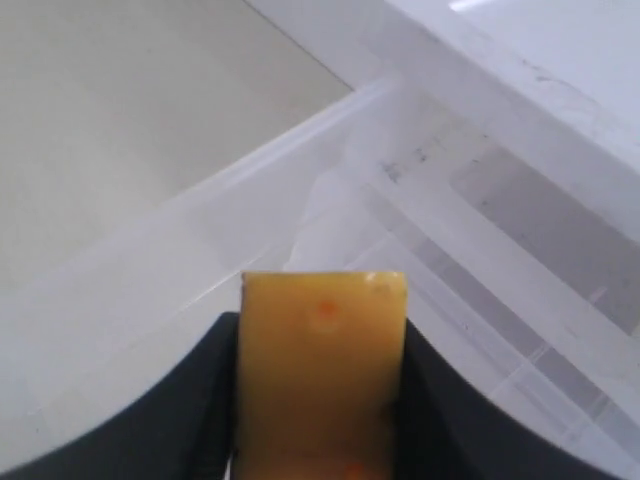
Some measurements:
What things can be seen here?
A blurry orange-yellow block-like object, two dark gripper fingers, and pale white or translucent panels with raised edges.
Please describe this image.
A close-up view shows a blurry orange-yellow object with reddish spots between dark gripper fingers, in front of pale, smooth panels and ledges.
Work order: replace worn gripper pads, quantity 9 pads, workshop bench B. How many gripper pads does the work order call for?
The work order calls for 9 pads.
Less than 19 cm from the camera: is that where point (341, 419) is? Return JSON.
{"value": true}
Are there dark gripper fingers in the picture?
Yes, there are.
